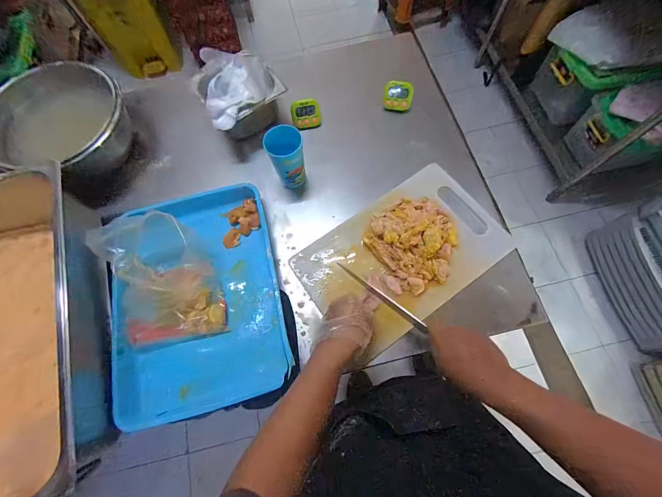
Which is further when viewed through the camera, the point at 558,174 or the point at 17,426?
the point at 558,174

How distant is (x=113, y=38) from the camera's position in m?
1.560

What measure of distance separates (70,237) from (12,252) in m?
0.239

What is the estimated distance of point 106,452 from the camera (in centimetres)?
50.4

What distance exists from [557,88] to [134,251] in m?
1.701

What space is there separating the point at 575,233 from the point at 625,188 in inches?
10.04

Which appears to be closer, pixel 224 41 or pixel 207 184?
pixel 207 184

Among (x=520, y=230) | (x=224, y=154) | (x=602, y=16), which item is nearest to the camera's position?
(x=224, y=154)

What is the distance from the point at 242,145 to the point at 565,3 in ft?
4.850

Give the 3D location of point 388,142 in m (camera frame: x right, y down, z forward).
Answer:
(0.148, -0.273, 0.785)

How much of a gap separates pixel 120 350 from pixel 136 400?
0.293 ft

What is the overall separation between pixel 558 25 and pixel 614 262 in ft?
3.262

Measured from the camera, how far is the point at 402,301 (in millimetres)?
588

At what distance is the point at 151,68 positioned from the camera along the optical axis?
5.679 ft

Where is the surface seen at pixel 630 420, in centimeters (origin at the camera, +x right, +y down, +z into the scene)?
(119.4, 68.4, 121.0)

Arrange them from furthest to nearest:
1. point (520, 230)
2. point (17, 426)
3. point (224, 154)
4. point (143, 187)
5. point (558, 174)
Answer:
point (520, 230), point (558, 174), point (224, 154), point (143, 187), point (17, 426)

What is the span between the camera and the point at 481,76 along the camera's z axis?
1720mm

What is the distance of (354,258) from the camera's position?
2.010 feet

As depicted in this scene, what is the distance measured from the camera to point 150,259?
1.835 ft

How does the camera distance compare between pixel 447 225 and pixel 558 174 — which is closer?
pixel 447 225

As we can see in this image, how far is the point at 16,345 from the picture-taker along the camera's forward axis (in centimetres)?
57.6

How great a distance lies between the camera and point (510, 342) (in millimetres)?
1322

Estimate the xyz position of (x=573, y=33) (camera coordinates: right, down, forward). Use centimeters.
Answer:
(95.9, -84.8, 120.0)
